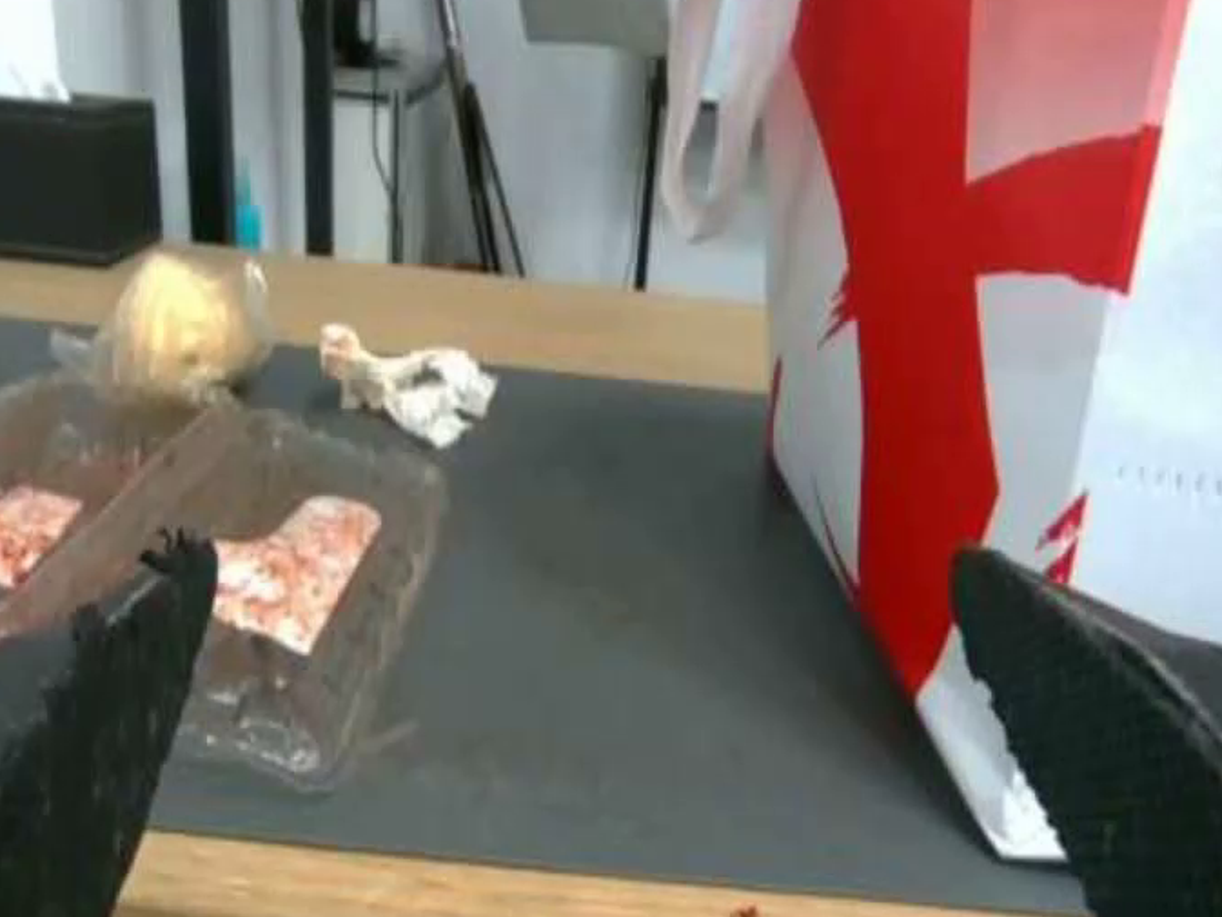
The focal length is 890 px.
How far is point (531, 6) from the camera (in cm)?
195.2
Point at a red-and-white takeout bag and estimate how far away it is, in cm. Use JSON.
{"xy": [1093, 280], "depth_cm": 24.1}
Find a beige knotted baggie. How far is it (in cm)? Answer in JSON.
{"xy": [173, 327], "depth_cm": 48.6}
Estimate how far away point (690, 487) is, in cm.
48.3
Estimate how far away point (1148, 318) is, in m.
0.238
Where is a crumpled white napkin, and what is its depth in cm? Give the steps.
Pixel: (407, 385)
Opposite edges: (319, 341), (483, 415)
Span in pixels = √((483 − 319)² + (415 − 341)²) = 180 px
True span ≈ 10.1 cm
Distance = focal length × true span ÷ span in pixels = 890 × 10.1 ÷ 180 = 49.9 cm
